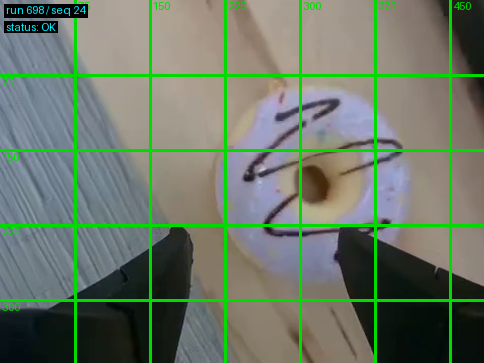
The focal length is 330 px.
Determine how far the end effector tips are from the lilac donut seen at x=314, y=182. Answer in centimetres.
approx. 5.2 centimetres

